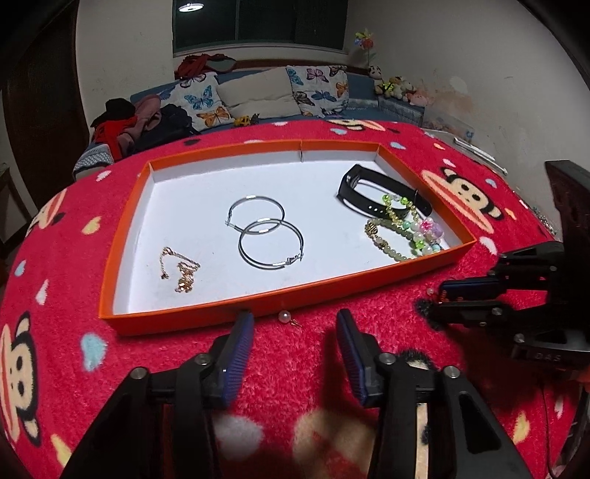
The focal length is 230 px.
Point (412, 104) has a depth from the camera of 1539 mm.
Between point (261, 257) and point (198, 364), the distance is 104 mm.
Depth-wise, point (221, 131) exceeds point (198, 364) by 273 mm.
